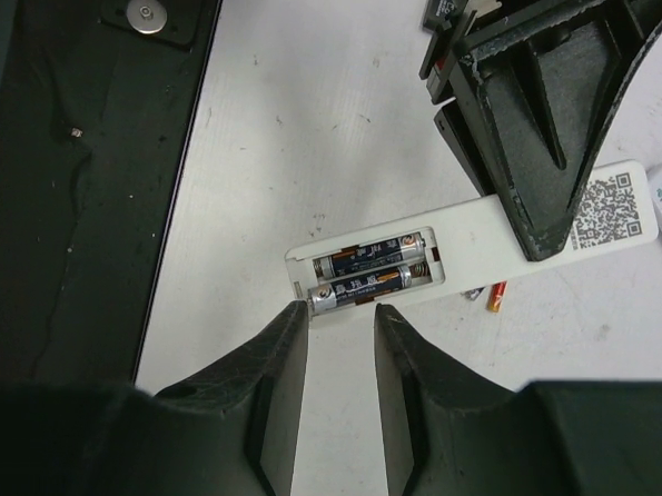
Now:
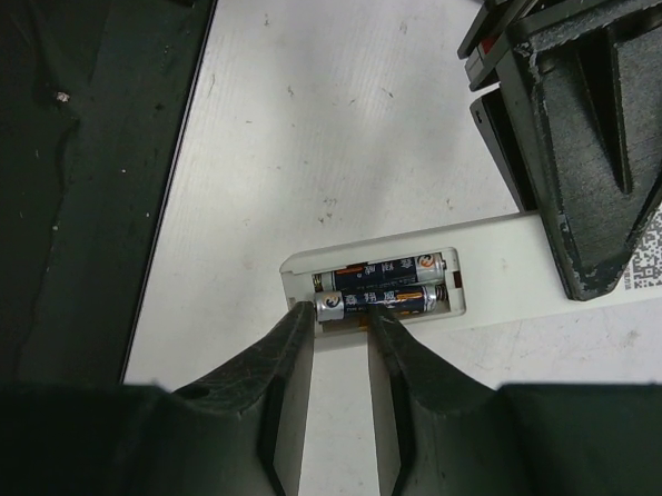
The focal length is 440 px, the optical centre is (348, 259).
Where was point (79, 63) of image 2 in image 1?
[91, 103]
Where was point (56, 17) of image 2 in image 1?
[71, 65]
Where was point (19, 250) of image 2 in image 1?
[36, 272]
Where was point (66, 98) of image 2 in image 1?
[79, 134]
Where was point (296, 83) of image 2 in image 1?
[284, 114]
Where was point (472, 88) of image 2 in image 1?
[433, 102]
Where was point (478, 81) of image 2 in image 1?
[438, 94]
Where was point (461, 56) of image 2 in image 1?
[422, 77]
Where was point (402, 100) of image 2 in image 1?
[378, 125]
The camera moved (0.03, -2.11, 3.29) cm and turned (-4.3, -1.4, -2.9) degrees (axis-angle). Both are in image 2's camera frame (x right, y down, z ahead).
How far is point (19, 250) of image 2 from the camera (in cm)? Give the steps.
Match in image 1: (36, 272)
Lens distortion: small
With the camera's turn undone = (36, 272) rotated by (4.3, 1.4, 2.9) degrees = (52, 224)
Parallax in x = 52 - 19 = 33 px
Pixels from centre = 52 - 348 = -296 px
Depth = (focal length · move right - pixels from centre · move ahead) / parallax = (440 · 0.03 - (-296) · 3.29) / 33 = (13.2 - (-973.84)) / 33 = 987.04 / 33 = 29.9 cm
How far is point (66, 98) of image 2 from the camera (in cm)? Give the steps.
Match in image 1: (79, 134)
Lens distortion: small
With the camera's turn undone = (79, 134) rotated by (4.3, 1.4, 2.9) degrees = (94, 86)
Parallax in x = 94 - 66 = 28 px
Pixels from centre = 94 - 348 = -254 px
Depth = (focal length · move right - pixels from centre · move ahead) / parallax = (440 · 0.03 - (-254) · 3.29) / 28 = (13.2 - (-835.66)) / 28 = 848.86 / 28 = 30.3 cm
